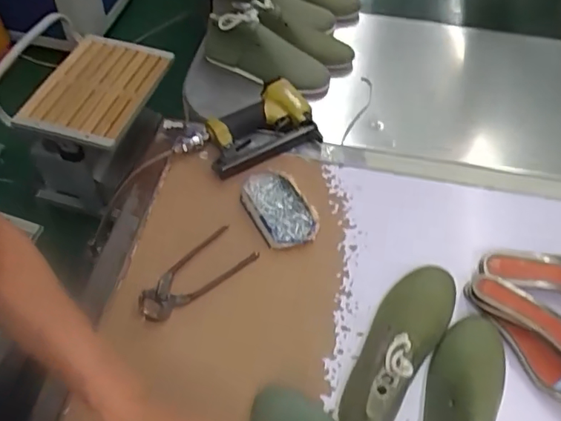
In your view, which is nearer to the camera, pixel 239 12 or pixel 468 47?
pixel 239 12

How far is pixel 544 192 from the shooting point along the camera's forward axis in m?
0.830

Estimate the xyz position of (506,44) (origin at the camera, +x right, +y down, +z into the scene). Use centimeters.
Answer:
(46.3, -34.1, 107.0)

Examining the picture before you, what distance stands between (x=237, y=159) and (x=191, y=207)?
111 mm

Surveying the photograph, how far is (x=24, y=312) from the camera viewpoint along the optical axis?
0.447 metres

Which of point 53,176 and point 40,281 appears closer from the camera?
point 40,281

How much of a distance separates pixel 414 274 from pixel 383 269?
0.043m

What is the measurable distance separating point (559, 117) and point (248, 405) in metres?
0.772

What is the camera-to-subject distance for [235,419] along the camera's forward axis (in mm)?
596

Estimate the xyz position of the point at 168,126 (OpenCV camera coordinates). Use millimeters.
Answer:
(-188, -142, 880)

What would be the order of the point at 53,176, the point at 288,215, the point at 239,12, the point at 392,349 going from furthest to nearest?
the point at 53,176 > the point at 239,12 > the point at 288,215 > the point at 392,349

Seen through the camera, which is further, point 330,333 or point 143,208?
point 143,208

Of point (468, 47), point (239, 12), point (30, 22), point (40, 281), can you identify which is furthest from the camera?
point (30, 22)

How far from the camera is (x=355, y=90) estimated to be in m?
1.008

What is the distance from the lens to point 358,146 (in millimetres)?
898

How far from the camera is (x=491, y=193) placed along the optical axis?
828 millimetres

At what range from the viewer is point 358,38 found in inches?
42.69

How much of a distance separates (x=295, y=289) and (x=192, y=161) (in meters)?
0.270

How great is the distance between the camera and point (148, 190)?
2.620 ft

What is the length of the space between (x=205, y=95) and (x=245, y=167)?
0.259 meters

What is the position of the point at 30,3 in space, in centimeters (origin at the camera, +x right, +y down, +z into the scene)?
(-90.3, -75.0, 189.1)

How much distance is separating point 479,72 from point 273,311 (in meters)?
0.655

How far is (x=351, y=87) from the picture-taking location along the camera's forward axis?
1.011m
